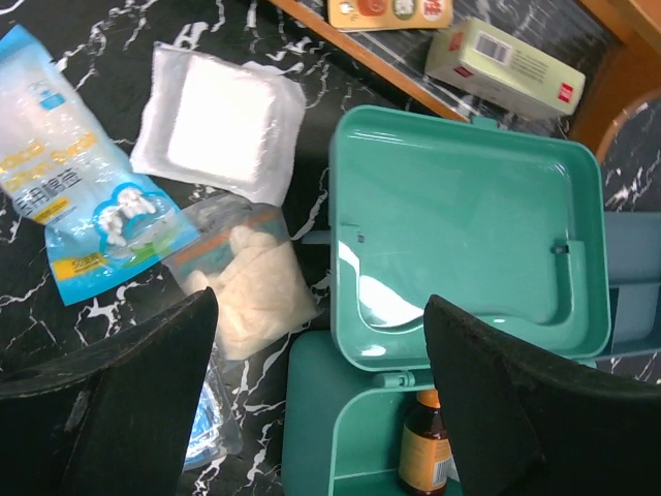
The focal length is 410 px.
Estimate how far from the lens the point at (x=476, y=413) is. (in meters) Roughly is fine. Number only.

0.10

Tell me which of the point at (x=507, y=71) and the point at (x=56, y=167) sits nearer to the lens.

point at (x=56, y=167)

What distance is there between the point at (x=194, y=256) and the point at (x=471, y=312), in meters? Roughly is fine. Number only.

0.20

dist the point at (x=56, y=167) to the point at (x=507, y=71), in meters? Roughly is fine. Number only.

0.32

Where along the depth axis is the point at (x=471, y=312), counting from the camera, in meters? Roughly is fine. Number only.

0.28

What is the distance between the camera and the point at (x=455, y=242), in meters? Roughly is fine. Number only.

0.28

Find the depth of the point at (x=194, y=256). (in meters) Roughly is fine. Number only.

0.29

